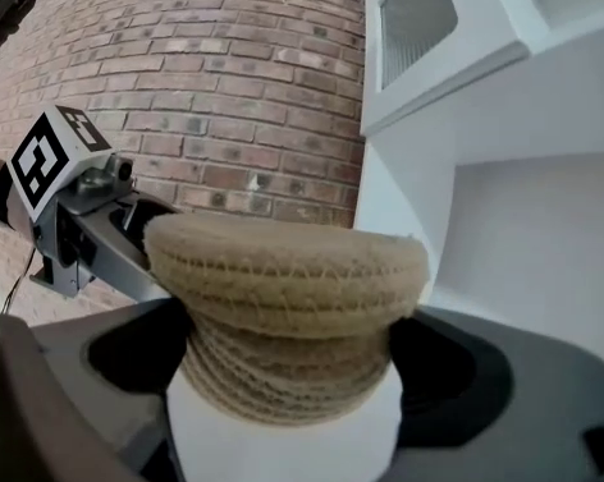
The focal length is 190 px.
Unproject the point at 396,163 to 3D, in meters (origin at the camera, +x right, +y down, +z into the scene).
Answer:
(0.184, -0.146, 0.334)

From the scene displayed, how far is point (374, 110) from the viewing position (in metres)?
0.27

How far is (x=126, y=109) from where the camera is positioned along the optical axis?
12.54 inches

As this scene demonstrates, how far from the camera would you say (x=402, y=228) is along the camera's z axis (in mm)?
369

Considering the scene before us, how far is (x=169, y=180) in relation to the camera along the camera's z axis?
1.302 feet

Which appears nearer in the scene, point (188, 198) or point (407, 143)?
point (407, 143)

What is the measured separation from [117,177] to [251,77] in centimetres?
42.6

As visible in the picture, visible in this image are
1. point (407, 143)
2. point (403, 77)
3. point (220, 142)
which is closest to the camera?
point (403, 77)

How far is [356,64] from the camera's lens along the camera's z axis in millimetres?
394

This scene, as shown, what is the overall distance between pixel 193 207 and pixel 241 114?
0.26m

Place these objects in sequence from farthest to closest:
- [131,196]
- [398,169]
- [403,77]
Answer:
[398,169]
[403,77]
[131,196]

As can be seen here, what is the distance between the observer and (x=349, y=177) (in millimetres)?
470

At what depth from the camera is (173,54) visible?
0.991 ft

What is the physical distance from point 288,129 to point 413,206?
0.34m

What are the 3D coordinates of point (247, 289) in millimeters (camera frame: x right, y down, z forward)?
(-15, 14, 52)

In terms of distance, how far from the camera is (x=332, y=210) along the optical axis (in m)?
0.48

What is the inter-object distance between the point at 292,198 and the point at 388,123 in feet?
0.90

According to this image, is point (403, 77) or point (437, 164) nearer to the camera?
point (403, 77)

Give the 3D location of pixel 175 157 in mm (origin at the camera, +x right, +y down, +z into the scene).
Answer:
(-307, -194, 387)

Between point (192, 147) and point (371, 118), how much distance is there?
0.40 meters

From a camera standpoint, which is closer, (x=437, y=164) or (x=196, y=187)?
(x=437, y=164)

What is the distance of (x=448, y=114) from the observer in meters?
0.18

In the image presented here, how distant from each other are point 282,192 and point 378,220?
0.23 meters
